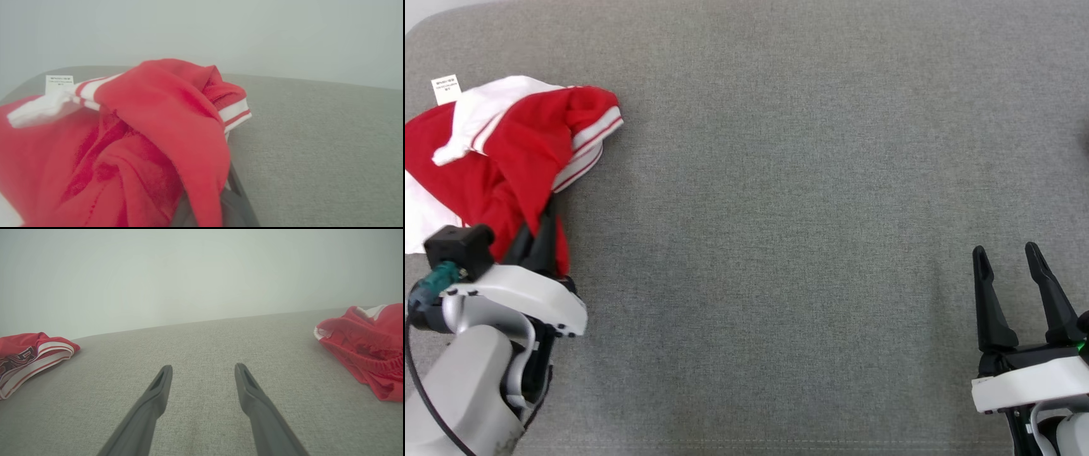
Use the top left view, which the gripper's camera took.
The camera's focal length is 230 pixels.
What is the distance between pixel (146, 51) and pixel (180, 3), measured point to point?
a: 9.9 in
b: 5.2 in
b
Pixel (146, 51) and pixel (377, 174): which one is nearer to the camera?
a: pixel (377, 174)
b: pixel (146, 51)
a
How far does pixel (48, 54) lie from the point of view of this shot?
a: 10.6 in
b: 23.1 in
b
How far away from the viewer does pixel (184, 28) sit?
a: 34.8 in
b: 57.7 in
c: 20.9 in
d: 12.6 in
c
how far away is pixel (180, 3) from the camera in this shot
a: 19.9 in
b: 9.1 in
a
